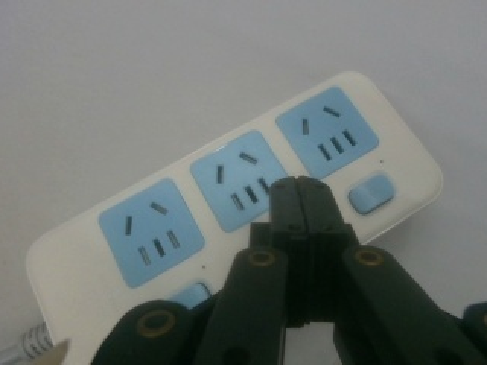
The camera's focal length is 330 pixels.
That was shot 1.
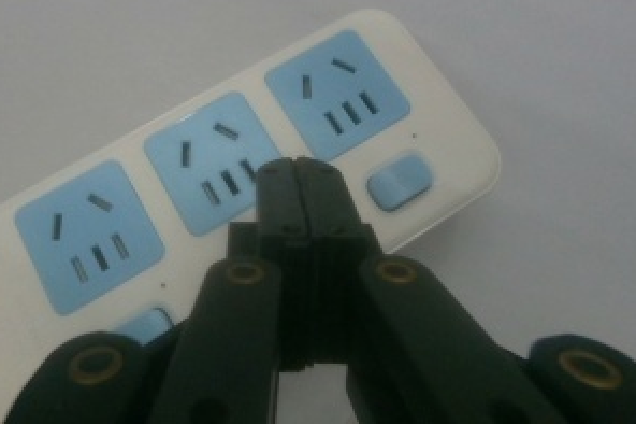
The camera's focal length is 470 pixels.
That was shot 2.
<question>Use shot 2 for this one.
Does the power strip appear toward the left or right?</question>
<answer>Left</answer>
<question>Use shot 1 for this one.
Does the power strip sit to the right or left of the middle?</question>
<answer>Left</answer>
